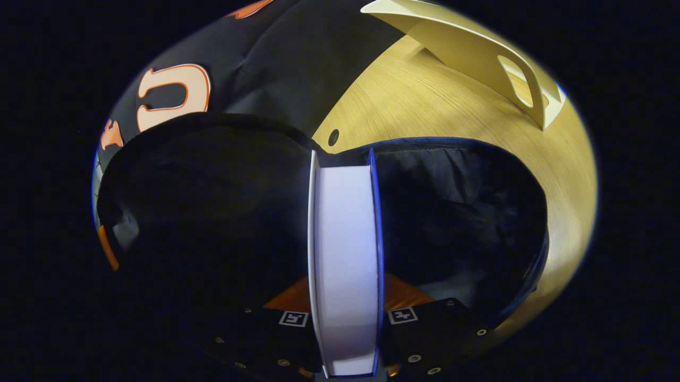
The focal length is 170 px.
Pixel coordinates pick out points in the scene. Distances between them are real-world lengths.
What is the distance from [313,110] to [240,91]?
23.9cm

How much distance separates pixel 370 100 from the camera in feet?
1.177

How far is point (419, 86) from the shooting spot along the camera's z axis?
9.44 inches

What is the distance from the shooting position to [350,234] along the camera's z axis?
0.090m

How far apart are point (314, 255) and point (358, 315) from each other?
0.047 m

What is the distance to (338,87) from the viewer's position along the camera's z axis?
1.430 feet

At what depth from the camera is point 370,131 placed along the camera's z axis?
351 mm

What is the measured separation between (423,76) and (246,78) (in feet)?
1.343

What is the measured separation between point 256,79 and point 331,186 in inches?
17.64

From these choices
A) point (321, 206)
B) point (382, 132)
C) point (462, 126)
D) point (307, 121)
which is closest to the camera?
point (321, 206)

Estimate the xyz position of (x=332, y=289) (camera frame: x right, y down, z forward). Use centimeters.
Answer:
(-0.4, 5.7, 7.8)

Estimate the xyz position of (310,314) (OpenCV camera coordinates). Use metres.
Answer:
(-0.016, 0.074, 0.071)

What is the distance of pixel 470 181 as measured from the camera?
142 mm

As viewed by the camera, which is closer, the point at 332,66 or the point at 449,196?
the point at 449,196

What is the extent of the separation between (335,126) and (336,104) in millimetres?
104

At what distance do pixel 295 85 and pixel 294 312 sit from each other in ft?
1.773

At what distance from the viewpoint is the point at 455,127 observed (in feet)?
0.632

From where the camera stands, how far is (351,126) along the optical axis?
0.415 meters

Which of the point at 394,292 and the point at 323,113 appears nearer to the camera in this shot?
the point at 394,292

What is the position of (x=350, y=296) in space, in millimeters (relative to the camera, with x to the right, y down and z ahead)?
(5, 61, 76)

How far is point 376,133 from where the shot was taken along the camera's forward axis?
1.102 ft

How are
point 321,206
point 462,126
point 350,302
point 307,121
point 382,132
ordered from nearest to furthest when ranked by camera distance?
1. point 350,302
2. point 321,206
3. point 462,126
4. point 382,132
5. point 307,121

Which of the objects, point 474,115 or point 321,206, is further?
point 474,115
